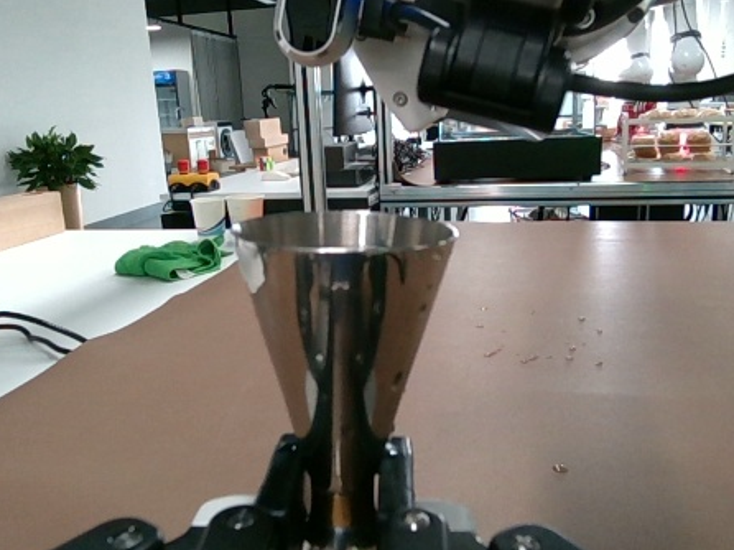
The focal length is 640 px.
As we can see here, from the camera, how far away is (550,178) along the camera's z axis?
73.45 inches

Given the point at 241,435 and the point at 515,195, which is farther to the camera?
the point at 515,195

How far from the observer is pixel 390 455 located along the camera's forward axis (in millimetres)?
150

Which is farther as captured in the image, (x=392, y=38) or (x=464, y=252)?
(x=464, y=252)

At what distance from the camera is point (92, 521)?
0.39 meters

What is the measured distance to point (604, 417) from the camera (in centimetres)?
47.9

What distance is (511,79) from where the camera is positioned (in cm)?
19.7

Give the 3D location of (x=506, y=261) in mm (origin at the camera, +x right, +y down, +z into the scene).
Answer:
(211, -21, 960)

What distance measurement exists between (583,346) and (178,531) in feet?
1.34

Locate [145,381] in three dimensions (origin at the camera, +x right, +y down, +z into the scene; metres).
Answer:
(-0.203, 0.097, 0.594)

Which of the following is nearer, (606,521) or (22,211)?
(606,521)

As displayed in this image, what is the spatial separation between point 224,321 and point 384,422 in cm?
62.9

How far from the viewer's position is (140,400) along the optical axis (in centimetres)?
55.5

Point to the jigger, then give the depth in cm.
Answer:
(343, 313), 12.3 cm

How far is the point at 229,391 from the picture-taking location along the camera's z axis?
1.846 feet

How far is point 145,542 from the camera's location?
11.3 centimetres

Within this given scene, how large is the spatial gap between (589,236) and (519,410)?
2.224ft

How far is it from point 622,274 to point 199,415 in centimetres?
59.8
